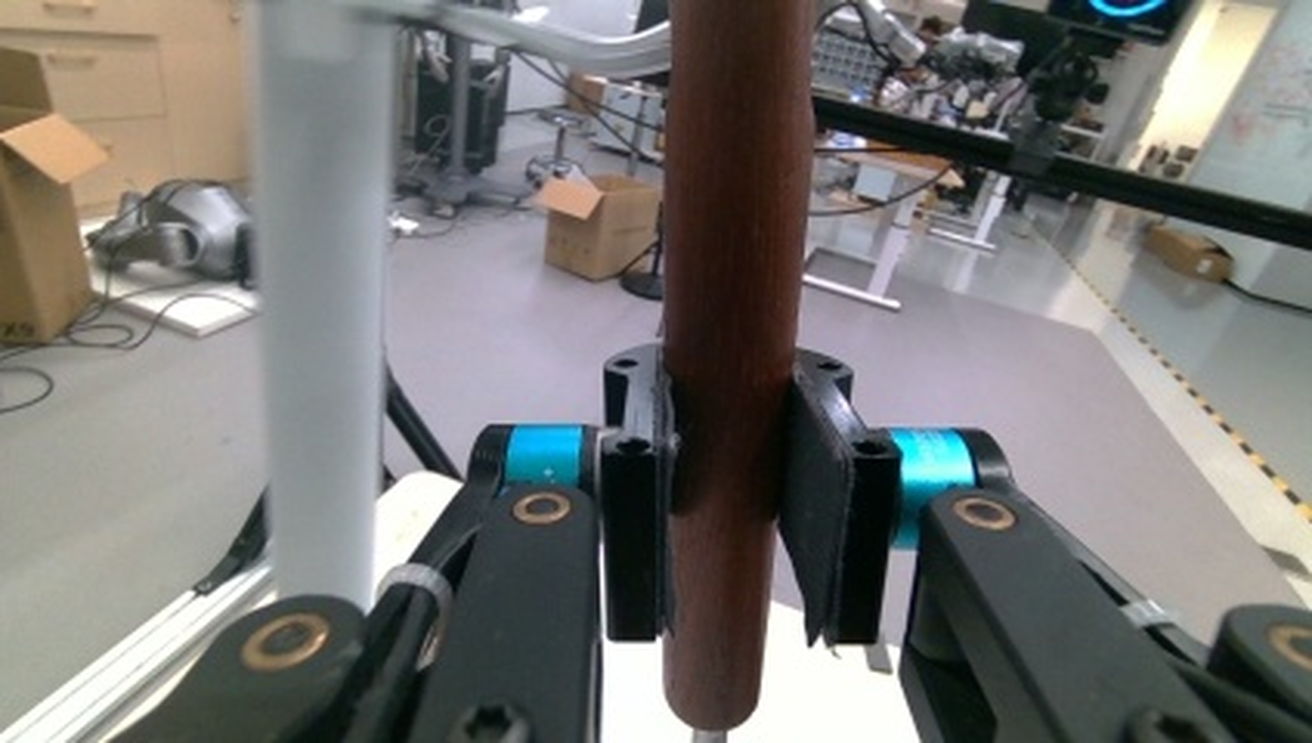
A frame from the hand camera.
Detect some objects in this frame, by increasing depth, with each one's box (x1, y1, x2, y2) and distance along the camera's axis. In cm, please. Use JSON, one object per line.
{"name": "cardboard box", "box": [0, 50, 108, 344], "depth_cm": 167.6}
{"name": "wooden drawer cabinet", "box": [0, 31, 167, 121], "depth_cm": 209.2}
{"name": "cardboard box", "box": [538, 173, 662, 282], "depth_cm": 268.9}
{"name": "white desk", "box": [928, 173, 1012, 251], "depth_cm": 507.6}
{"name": "cardboard box", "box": [1145, 226, 1232, 282], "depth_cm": 534.3}

